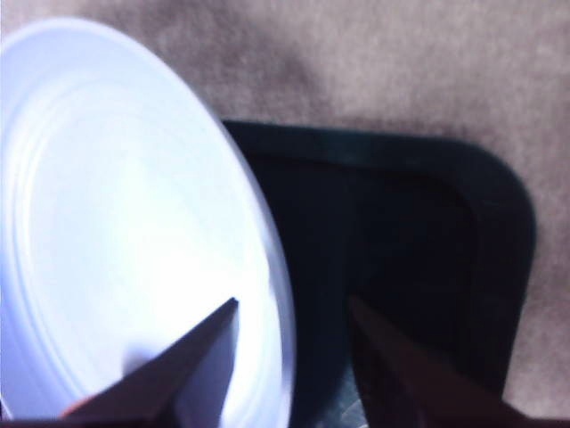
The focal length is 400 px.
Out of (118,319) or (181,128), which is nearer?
(181,128)

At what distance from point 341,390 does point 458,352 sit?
0.041 metres

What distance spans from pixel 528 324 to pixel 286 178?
7.8cm

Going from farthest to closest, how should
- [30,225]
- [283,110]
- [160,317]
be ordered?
[30,225], [160,317], [283,110]

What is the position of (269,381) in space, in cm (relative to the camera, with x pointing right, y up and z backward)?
(-0.7, -5.4, -12.9)

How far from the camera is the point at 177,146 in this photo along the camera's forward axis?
0.460 feet

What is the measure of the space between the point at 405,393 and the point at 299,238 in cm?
6.2

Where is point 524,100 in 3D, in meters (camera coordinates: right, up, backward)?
(0.055, 0.027, -0.097)

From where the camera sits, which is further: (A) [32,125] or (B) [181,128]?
(A) [32,125]

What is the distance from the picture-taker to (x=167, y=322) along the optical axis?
16.3 centimetres

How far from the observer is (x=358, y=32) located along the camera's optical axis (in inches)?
4.55

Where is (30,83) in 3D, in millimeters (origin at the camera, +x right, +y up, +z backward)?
(-104, 52, -161)

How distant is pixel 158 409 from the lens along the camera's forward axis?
6.7 cm

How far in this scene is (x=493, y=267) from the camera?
0.333 feet

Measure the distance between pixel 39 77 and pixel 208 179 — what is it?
0.085 meters

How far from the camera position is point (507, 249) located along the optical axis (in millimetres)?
99

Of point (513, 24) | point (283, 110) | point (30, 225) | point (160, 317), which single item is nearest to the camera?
point (513, 24)

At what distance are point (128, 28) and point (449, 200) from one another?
0.460 feet

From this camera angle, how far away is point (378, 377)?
93 millimetres

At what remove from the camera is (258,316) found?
0.131 meters

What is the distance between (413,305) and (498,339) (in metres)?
0.022

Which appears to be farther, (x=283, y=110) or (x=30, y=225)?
(x=30, y=225)

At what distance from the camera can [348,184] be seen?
119 millimetres
